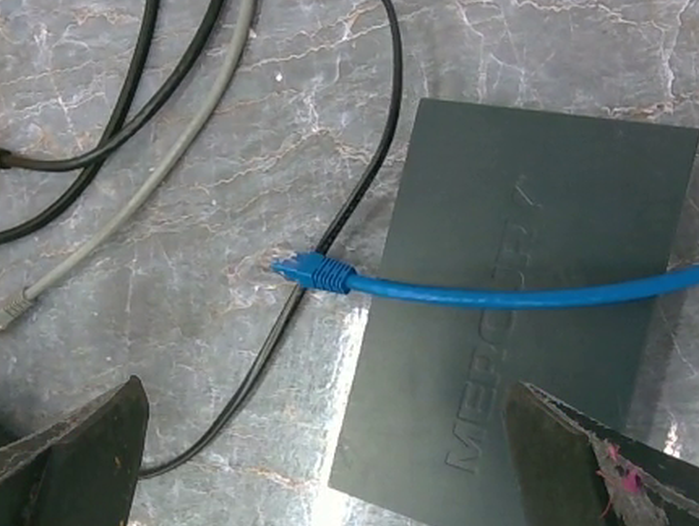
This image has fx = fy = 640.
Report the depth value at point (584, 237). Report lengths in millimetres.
It's about 224 mm away.
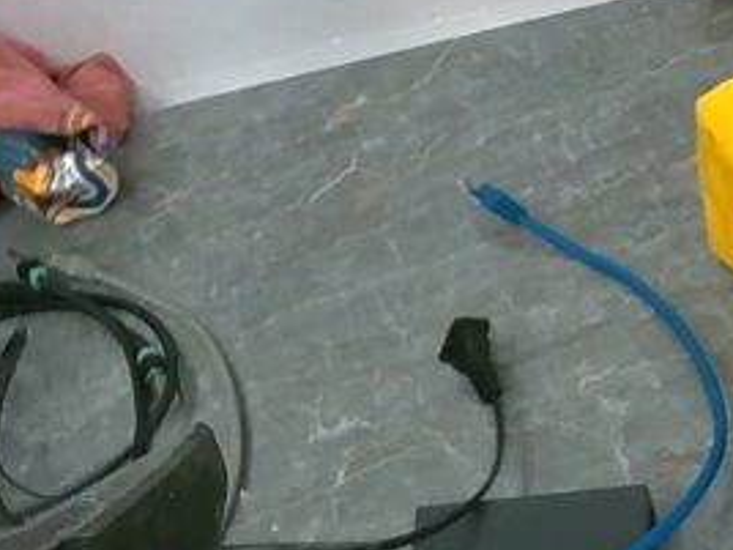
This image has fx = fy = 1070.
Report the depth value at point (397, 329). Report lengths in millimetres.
It's about 560 mm away.
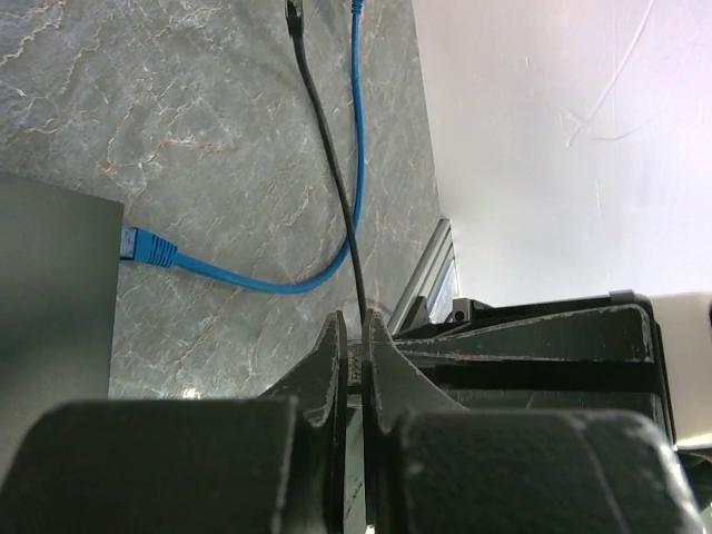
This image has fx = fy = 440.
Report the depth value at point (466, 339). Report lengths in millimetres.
It's about 173 mm away.
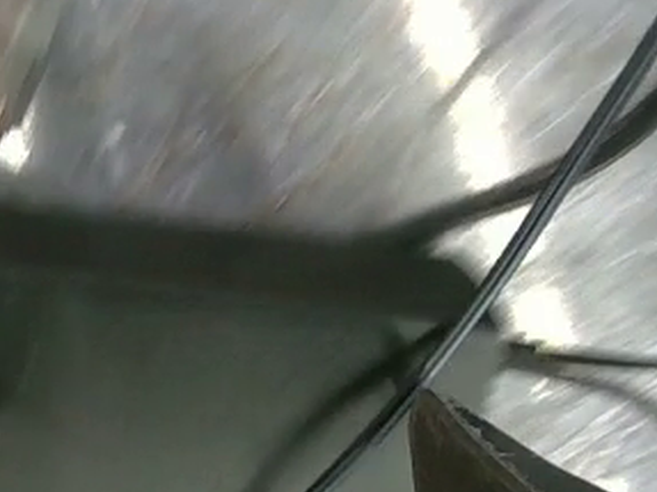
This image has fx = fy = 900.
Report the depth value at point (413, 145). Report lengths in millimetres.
It's about 186 mm away.
